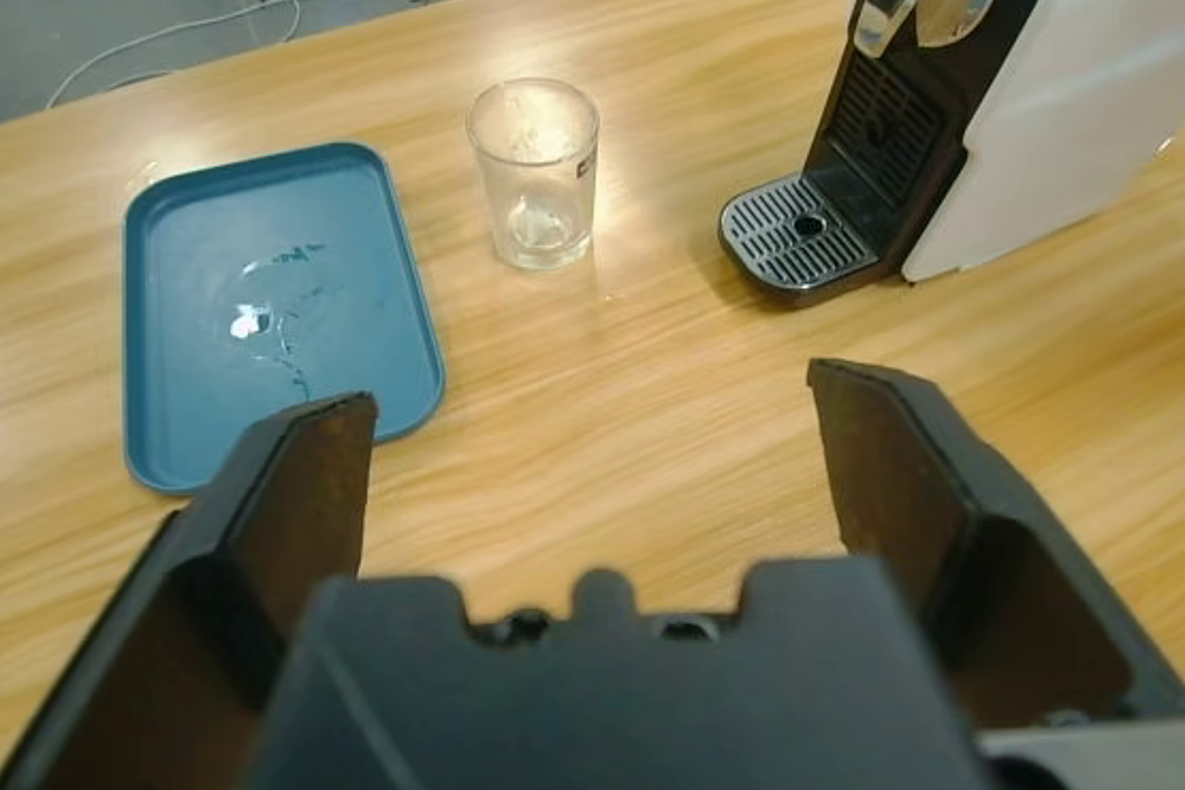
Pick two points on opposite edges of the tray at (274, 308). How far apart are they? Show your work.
Physical span ≈ 17.5 cm
Edge pixels: (123, 350), (418, 271)
Apparent span = √((418 − 123)² + (350 − 271)²) = 305 px
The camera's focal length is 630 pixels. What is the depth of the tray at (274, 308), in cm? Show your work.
Depth = focal length × physical span ÷ apparent span = 630 × 17.5 ÷ 305 = 36.1 cm
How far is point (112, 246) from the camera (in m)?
0.410
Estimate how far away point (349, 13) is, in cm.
175.9
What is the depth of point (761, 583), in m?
0.057
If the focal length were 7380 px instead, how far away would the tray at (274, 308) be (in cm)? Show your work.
Depth = focal length × physical span ÷ apparent span = 7380 × 17.5 ÷ 305 = 423.4 cm
